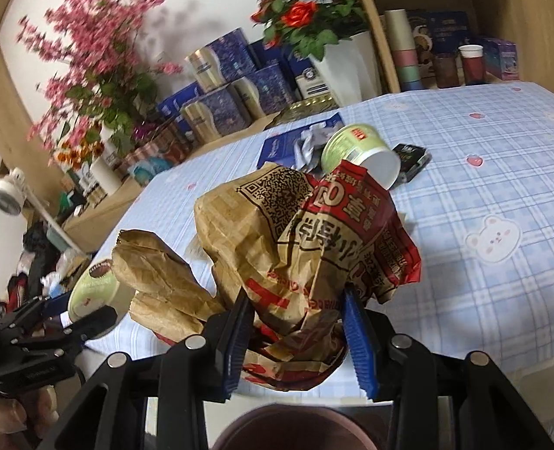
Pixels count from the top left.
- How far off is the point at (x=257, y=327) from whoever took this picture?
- 10.9 cm
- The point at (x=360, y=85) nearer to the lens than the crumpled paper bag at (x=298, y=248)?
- no
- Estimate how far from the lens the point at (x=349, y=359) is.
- 18.9 cm
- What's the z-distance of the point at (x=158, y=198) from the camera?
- 65.1 cm
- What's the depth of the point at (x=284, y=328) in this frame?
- 10.6 cm
